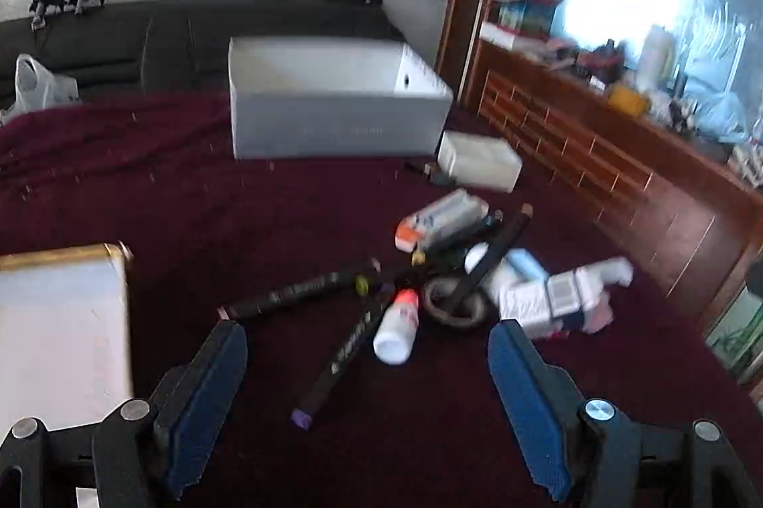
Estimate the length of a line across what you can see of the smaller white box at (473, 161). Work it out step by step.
Real size ≈ 11.4 cm
Endpoints: (436, 156), (521, 168)
Size in the image = √((521 − 436)² + (168 − 156)²) = 86 px
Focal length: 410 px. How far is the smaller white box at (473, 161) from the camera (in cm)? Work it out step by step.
Distance = focal length × real size / size in the image = 410 × 11.4 / 86 = 54.3 cm
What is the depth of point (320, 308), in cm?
32.0
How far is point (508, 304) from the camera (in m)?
0.31
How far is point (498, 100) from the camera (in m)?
1.35
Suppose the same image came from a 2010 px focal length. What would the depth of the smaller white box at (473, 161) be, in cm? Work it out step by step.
Distance = focal length × real size / size in the image = 2010 × 11.4 / 86 = 266.4 cm
